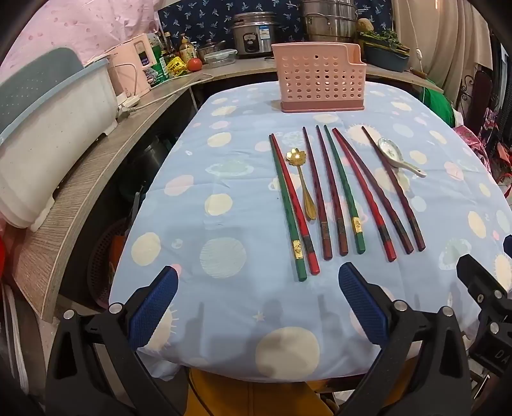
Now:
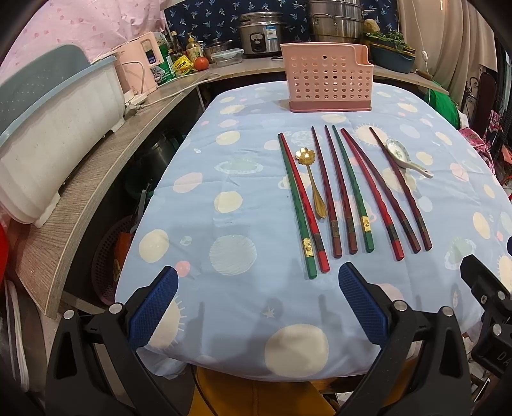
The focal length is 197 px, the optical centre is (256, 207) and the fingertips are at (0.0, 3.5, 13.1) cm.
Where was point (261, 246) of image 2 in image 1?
[252, 248]
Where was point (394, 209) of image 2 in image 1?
[386, 209]
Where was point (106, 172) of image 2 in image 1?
[99, 176]
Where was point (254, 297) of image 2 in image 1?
[245, 300]
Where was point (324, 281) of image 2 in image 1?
[314, 283]
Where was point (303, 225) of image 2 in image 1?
[293, 227]
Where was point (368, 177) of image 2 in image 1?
[359, 177]
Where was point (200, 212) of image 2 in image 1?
[191, 215]
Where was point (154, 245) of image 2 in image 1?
[146, 248]
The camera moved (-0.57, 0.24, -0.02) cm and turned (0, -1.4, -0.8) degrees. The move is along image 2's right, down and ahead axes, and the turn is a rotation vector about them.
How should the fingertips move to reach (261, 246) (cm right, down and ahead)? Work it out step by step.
Match in image 1: (252, 248)
Lens distortion: small
Corrected for the turn = (252, 248) rotated by (0, 1.4, 0.8) degrees = (256, 248)
Parallax in x = 256 - 261 = -5 px, too small to triangulate
Depth by eye ≈ 19.3 cm
Right of the camera = (x - centre x) * depth / focal length = (261 - 256) * 19.3 / 197 = 0.5 cm
Down from the camera = (y - centre y) * depth / focal length = (246 - 207) * 19.3 / 197 = 3.8 cm
From the fingertips = (right, down, depth) - fingertips = (0.5, 3.8, 19.3) - (0.0, 3.5, 13.1) = (0.5, 0.3, 6.2) cm
Between the fingers? no
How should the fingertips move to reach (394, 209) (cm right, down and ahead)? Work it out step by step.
Match in image 1: (386, 209)
Lens distortion: too large to triangulate
Depth by eye ≈ 18.8 cm
Right of the camera ≈ 15.9 cm
Down from the camera ≈ 0.2 cm
From the fingertips = (right, down, depth) - fingertips = (15.9, 0.2, 18.8) - (0.0, 3.5, 13.1) = (15.9, -3.3, 5.7) cm
Between the fingers? no
